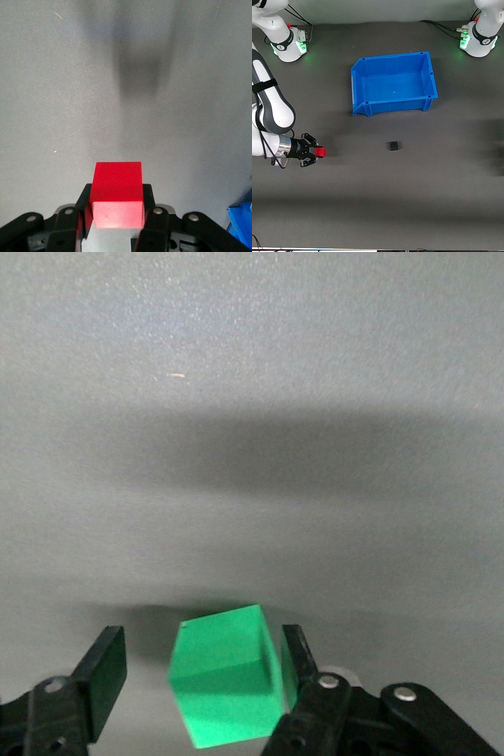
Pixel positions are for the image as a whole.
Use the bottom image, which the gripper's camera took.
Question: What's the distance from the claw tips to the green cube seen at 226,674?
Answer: Measured at the fingertips, my distance to the green cube seen at 226,674 is 0.026 meters.

